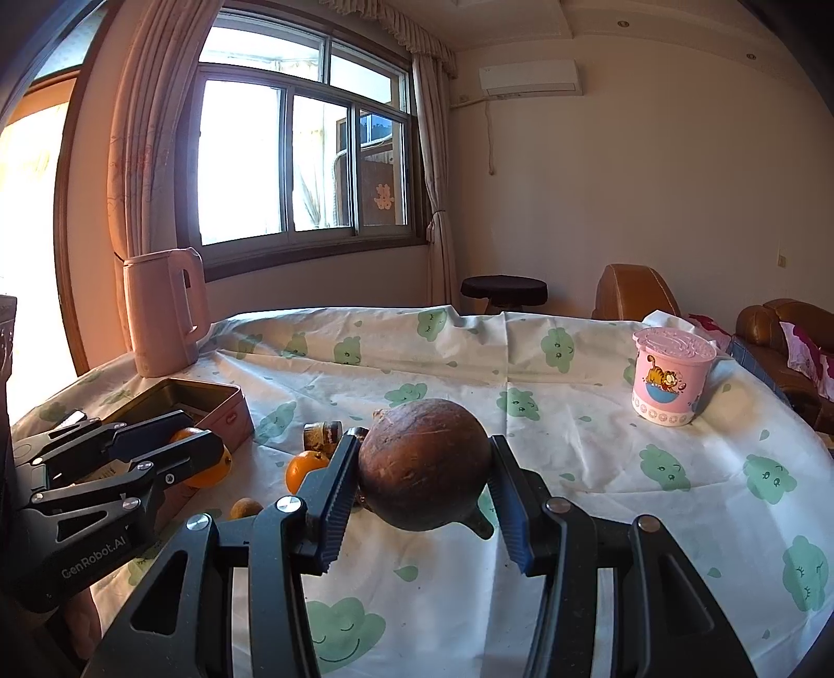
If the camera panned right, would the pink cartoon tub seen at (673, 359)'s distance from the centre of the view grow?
no
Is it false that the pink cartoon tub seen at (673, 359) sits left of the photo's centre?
yes
